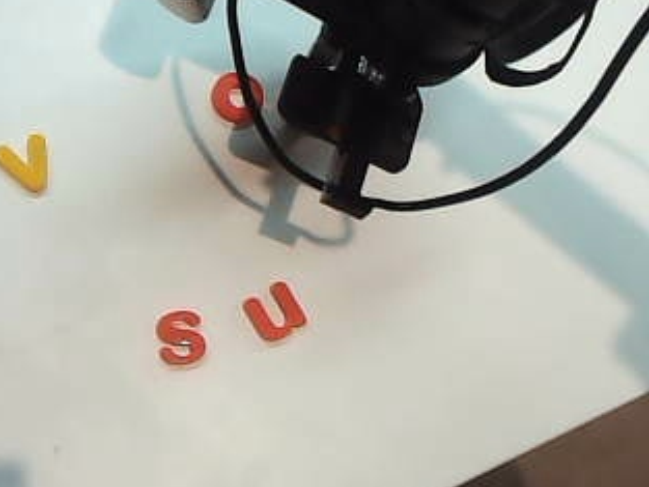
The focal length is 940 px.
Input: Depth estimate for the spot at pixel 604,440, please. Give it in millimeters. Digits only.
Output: 1262
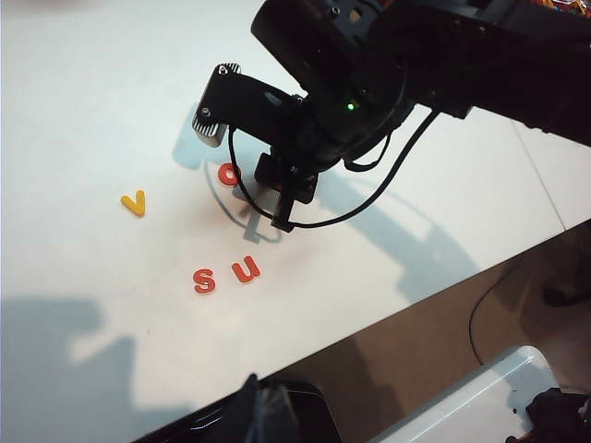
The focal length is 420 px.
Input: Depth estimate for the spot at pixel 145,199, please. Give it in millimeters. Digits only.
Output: 418
